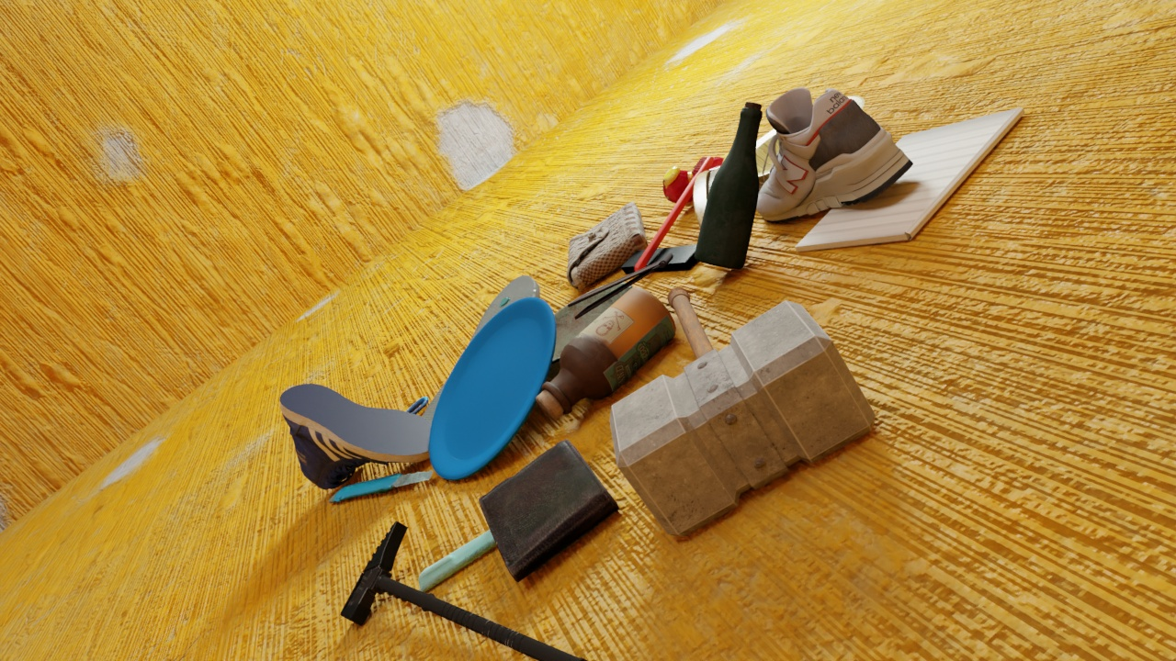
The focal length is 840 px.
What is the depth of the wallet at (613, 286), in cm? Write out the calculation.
Edge pixels: (574, 315), (672, 258)
Physical size across the view ≈ 12.4 cm
Size in the image = √((672 − 574)² + (315 − 258)²) = 113 px
Distance = focal length × physical size / size in the image = 840 × 12.4 / 113 = 92.2 cm
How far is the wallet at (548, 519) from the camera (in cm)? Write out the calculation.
Edge pixels: (495, 544), (594, 473)
Physical size across the view ≈ 10.1 cm
Size in the image = √((594 − 495)² + (544 − 473)²) = 122 px
Distance = focal length × physical size / size in the image = 840 × 10.1 / 122 = 69.5 cm
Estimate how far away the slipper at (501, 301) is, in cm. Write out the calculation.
Edge pixels: (536, 282), (421, 414)
Physical size across the view ≈ 23.0 cm
Size in the image = √((536 − 421)² + (414 − 282)²) = 175 px
Distance = focal length × physical size / size in the image = 840 × 23.0 / 175 = 110.4 cm
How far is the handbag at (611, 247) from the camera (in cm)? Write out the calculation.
Edge pixels: (566, 273), (642, 221)
Physical size across the view ≈ 13.6 cm
Size in the image = √((642 − 566)² + (273 − 221)²) = 92 px
Distance = focal length × physical size / size in the image = 840 × 13.6 / 92 = 124.2 cm
